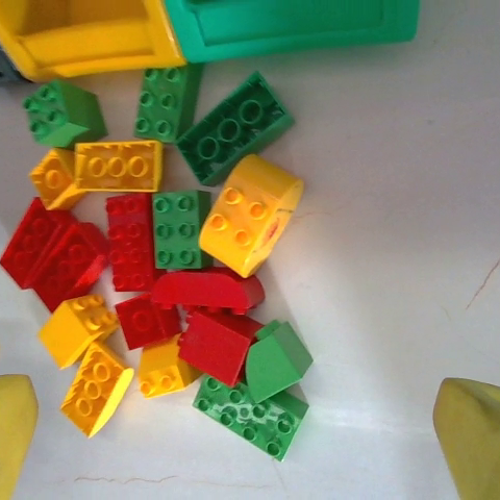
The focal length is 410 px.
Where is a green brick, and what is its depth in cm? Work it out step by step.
Location: (251, 418)
Edges: (203, 378), (295, 433)
Apparent span = √((295 − 203)² + (433 − 378)²) = 107 px
Actual span ≈ 6.1 cm
Distance from the camera = focal length × actual span / apparent span = 410 × 6.1 / 107 = 23.4 cm
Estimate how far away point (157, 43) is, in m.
0.225
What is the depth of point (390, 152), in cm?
22.1
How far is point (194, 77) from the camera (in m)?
0.251
